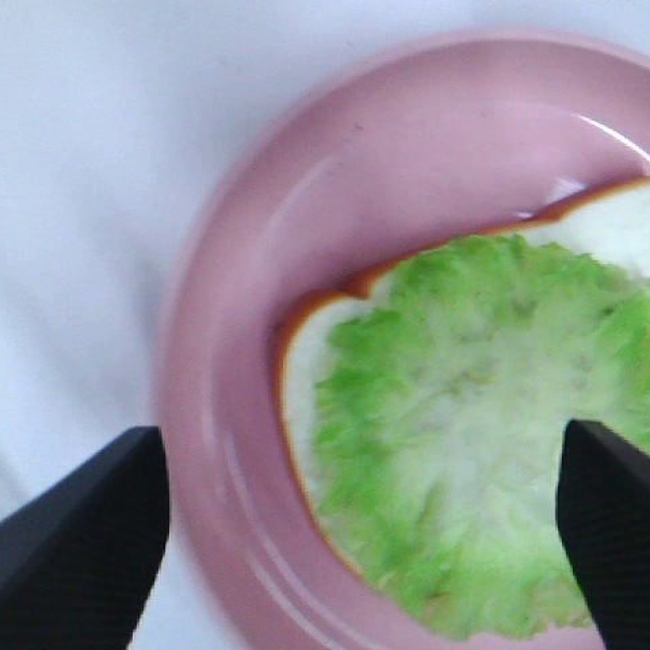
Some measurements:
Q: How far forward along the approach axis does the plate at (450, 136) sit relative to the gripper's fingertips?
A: 10.3cm
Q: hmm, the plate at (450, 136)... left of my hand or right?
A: right
